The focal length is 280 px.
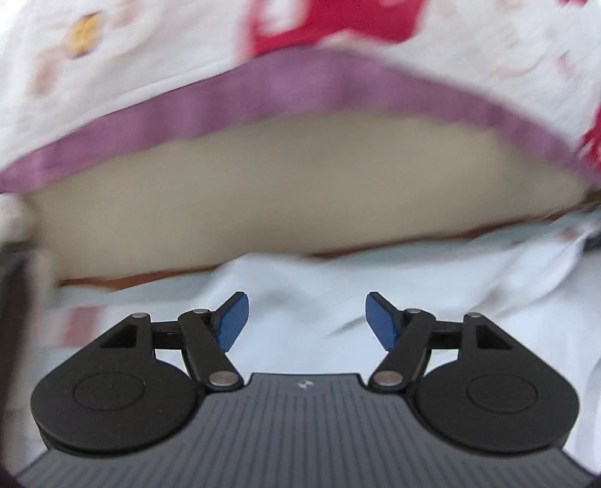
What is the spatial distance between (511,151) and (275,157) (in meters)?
0.33

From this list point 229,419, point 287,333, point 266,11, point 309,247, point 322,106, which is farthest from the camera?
point 309,247

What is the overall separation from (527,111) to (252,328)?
1.439 feet

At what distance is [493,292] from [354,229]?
0.667 ft

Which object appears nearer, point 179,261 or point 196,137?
point 196,137

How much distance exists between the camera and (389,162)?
11.63 inches

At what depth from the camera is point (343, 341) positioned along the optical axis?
271 mm

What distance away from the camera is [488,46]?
20.6cm

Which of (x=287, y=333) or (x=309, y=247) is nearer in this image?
(x=287, y=333)

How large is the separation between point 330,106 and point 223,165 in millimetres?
118

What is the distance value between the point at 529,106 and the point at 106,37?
1.563ft

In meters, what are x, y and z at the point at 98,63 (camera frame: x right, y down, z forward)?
(-0.180, -0.150, 0.158)

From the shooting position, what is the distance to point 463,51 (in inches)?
8.31

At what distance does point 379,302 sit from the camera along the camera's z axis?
11.9cm

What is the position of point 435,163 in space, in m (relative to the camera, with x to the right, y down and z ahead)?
(0.158, -0.087, 0.305)

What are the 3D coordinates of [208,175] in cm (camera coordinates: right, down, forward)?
(-9.8, -6.1, 26.8)

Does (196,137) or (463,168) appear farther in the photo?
(463,168)

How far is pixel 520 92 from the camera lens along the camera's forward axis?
9.36 inches

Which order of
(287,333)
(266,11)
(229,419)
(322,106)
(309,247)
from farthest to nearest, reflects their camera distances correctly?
(309,247) > (287,333) > (322,106) > (266,11) > (229,419)

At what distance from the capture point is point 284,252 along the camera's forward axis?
0.36 metres

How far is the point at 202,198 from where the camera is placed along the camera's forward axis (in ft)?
0.93

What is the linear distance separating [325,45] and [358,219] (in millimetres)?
209

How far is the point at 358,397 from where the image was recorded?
0.06 metres
